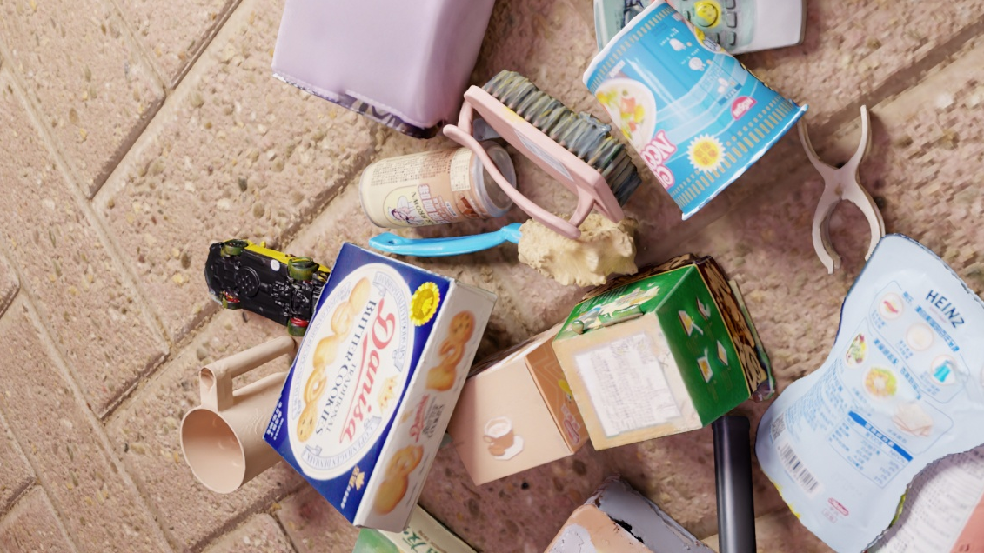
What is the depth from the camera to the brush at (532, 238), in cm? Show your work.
Edges: (371, 247), (635, 221)
Real size parallel to the image plane ≈ 20.4 cm
Size in pixels = √((635 − 371)² + (247 − 221)²) = 265 px
Focal length ≈ 800 px
Distance = focal length × real size / size in pixels = 800 × 20.4 / 265 = 61.6 cm
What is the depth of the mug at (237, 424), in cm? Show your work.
Edges: (246, 349), (226, 493)
Real size parallel to the image plane ≈ 13.8 cm
Size in pixels = √((246 − 226)² + (493 − 349)²) = 145 px
Distance = focal length × real size / size in pixels = 800 × 13.8 / 145 = 76.1 cm
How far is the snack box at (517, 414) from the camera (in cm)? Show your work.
Edges: (447, 429), (570, 388)
Real size parallel to the image plane ≈ 9.8 cm
Size in pixels = √((570 − 447)² + (429 − 388)²) = 130 px
Distance = focal length × real size / size in pixels = 800 × 9.8 / 130 = 60.3 cm
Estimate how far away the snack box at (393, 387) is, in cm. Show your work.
Edges: (452, 278), (353, 525)
Real size parallel to the image plane ≈ 20.6 cm
Size in pixels = √((452 − 353)² + (525 − 278)²) = 266 px
Distance = focal length × real size / size in pixels = 800 × 20.6 / 266 = 62.0 cm
